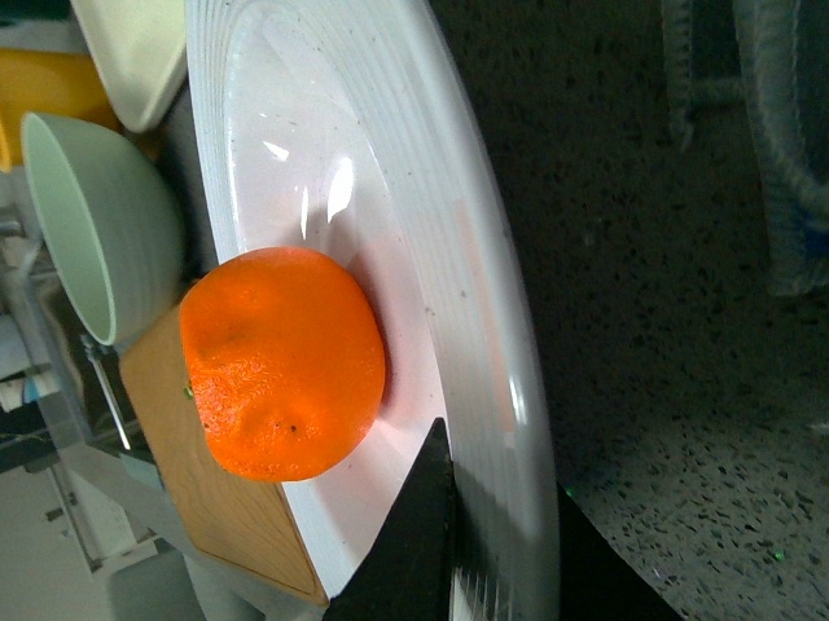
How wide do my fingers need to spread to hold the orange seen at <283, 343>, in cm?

5.5 centimeters

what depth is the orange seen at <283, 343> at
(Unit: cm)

14.0 centimeters

